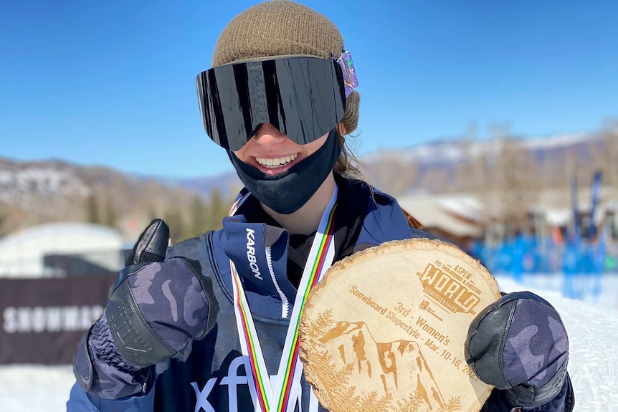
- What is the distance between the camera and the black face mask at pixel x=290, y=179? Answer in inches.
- 36.6 inches, roughly.
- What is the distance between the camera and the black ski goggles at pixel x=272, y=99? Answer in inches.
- 36.4 inches, roughly.
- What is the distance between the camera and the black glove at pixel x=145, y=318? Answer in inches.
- 30.6 inches, roughly.
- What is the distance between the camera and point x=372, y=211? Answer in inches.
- 37.8 inches, roughly.
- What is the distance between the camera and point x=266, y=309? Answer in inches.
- 36.4 inches, roughly.
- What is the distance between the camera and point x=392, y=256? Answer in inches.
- 32.1 inches, roughly.
